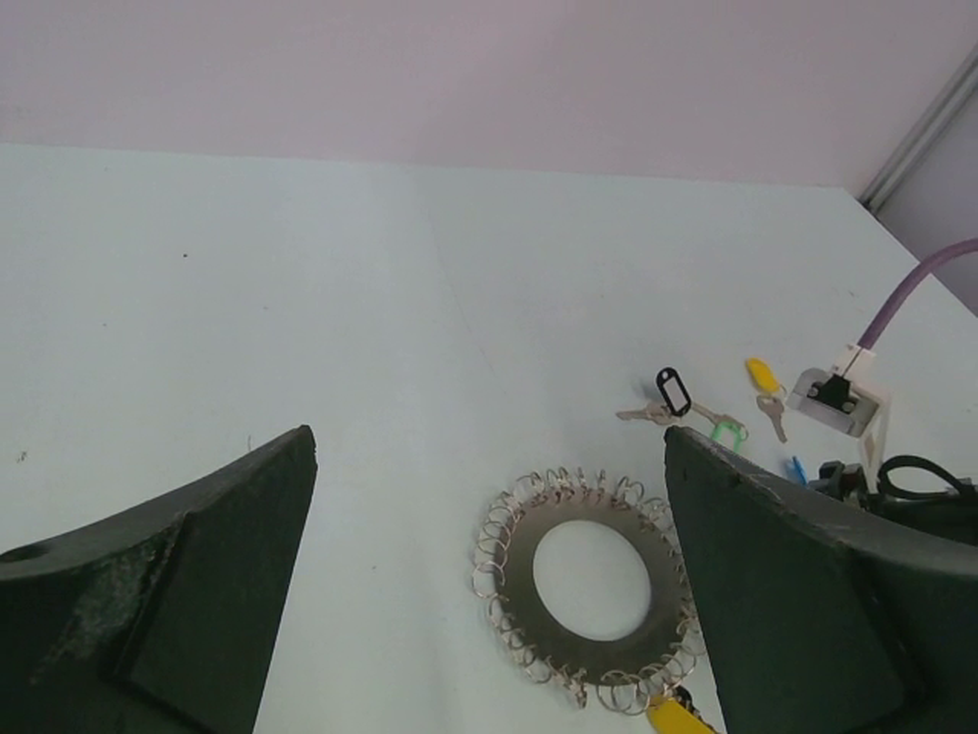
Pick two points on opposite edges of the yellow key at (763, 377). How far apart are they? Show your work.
Real size ≈ 4.2 cm
Endpoints: (752, 358), (773, 393)
Apparent size = √((773 - 752)² + (393 - 358)²) = 41 px
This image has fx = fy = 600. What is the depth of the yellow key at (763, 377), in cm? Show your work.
Depth = focal length · real size / apparent size = 600 · 4.2 / 41 = 61.5 cm
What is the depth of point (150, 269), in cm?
50.8
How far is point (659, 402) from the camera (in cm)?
53.3
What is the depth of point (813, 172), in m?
0.862
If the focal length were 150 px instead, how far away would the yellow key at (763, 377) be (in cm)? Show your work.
Depth = focal length · real size / apparent size = 150 · 4.2 / 41 = 15.4 cm
